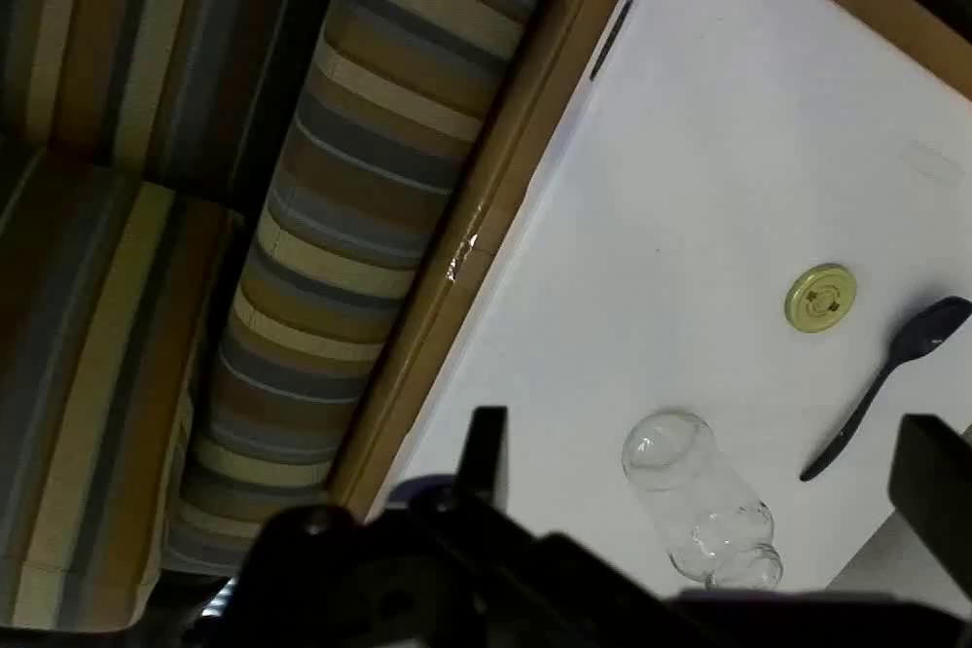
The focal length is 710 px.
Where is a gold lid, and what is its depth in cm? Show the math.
Pixel: (824, 288)
Edge pixels: (792, 325), (848, 270)
Size in the image = √((848 − 792)² + (325 − 270)²) = 78 px
Physical size ≈ 6.7 cm
Depth = focal length × physical size ÷ size in the image = 710 × 6.7 ÷ 78 = 61.0 cm
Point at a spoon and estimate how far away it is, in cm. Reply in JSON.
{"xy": [928, 329], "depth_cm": 70.0}
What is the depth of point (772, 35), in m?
0.50
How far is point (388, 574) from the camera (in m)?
0.11
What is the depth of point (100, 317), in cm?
56.1
